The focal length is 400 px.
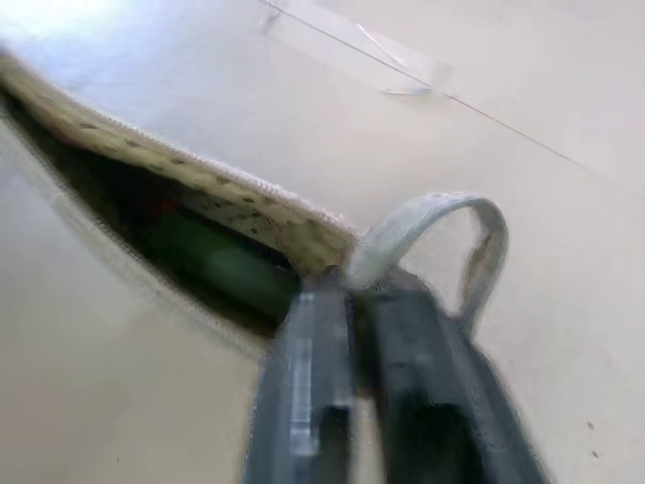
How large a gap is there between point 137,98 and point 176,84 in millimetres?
31

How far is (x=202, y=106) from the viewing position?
0.949ft

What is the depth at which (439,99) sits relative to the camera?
0.294 m

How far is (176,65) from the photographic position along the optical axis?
31.3cm

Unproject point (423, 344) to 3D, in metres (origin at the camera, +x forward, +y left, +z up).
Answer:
(0.063, -0.017, -0.017)

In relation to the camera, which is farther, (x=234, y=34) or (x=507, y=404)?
(x=234, y=34)

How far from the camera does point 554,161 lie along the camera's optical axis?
264 millimetres

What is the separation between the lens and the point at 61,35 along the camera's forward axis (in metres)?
0.335

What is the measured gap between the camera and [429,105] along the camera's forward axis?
0.291 metres

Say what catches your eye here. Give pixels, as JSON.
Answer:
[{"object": "markers", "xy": [227, 271]}]

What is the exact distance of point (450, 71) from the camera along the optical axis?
0.309m

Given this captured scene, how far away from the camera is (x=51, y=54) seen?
1.056ft

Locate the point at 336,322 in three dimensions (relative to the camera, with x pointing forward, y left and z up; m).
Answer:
(0.067, -0.003, -0.014)

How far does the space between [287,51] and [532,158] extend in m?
0.204

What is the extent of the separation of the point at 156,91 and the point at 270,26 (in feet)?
0.378

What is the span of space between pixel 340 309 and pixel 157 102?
278mm

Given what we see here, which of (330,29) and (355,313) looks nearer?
(355,313)
